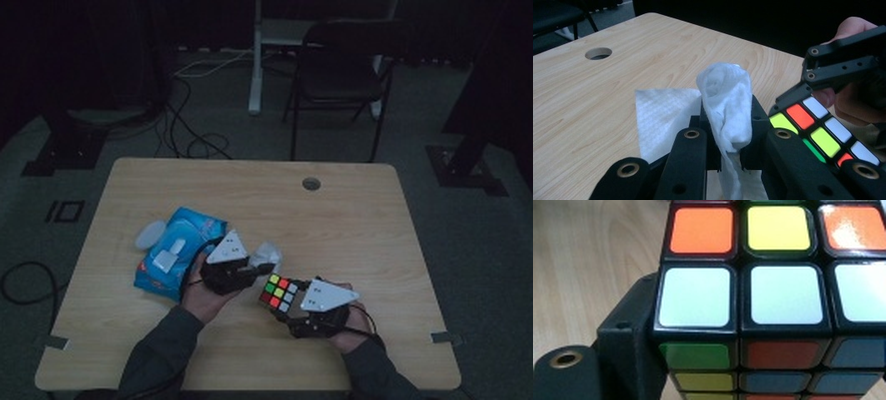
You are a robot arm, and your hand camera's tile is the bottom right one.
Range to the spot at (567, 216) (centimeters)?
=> about 25.4 cm
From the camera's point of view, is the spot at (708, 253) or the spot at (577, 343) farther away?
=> the spot at (577, 343)
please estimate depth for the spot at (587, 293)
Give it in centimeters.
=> about 21.2 cm
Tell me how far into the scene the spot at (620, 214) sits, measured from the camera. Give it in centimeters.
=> about 26.3 cm
